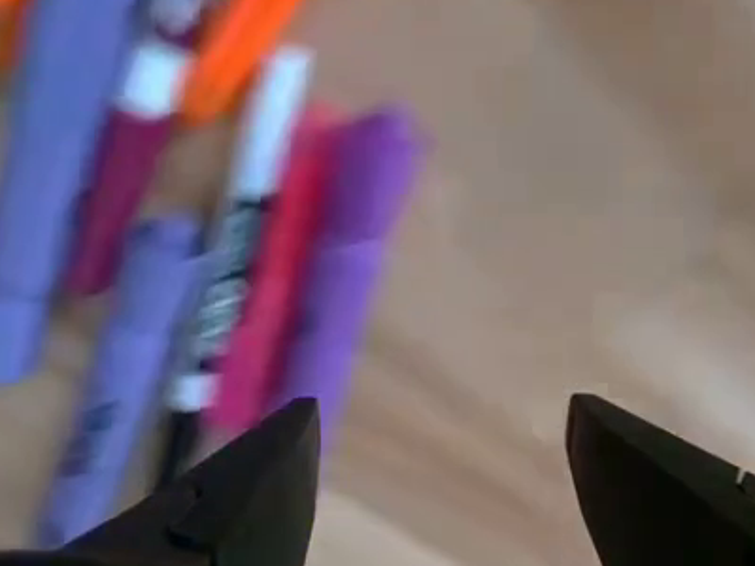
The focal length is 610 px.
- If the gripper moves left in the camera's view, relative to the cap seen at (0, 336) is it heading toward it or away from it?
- toward it
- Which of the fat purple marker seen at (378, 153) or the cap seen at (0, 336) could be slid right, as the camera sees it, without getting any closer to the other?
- the fat purple marker
